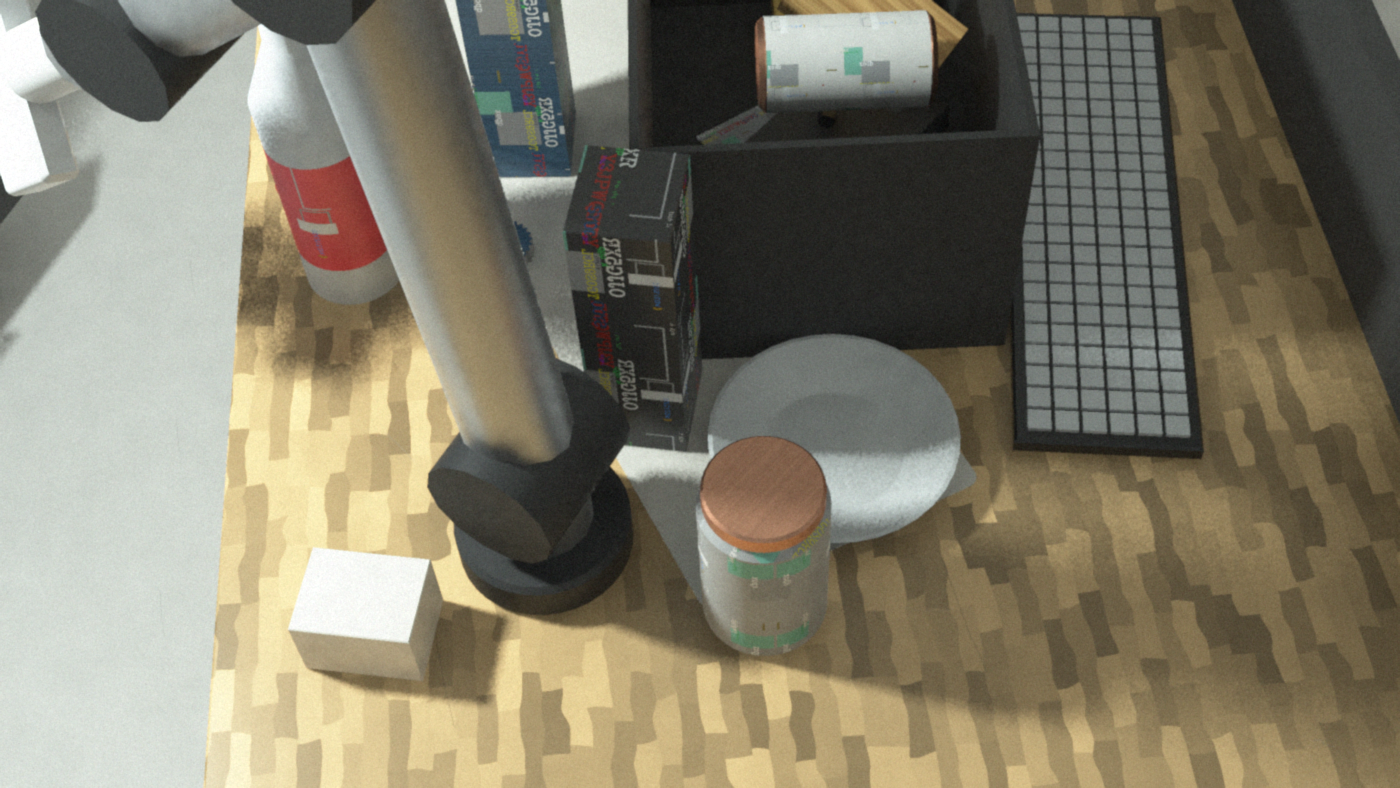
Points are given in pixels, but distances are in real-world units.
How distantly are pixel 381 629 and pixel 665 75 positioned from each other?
56.6 centimetres

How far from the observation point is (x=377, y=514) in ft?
4.054

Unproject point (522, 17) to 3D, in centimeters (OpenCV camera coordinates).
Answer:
(-12.7, -27.0, 127.4)

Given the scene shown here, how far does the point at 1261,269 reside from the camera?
1333 millimetres

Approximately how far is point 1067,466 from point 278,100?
593 mm

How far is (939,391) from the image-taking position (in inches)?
49.17

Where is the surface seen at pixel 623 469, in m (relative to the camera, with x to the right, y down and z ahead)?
(-0.054, 0.053, 1.249)

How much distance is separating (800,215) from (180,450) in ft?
4.200

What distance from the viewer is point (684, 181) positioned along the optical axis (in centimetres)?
110.1

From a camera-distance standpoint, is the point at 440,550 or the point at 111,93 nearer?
the point at 111,93

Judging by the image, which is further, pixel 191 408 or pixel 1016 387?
pixel 191 408

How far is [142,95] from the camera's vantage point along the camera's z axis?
3.338ft

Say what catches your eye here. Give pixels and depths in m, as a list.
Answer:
- can (846,61): 1.204 m

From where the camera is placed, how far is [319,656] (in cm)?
115.0

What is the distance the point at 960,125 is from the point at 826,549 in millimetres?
473

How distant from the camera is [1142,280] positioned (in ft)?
4.295

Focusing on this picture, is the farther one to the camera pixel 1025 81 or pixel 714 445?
pixel 714 445

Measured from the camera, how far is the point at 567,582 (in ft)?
3.802
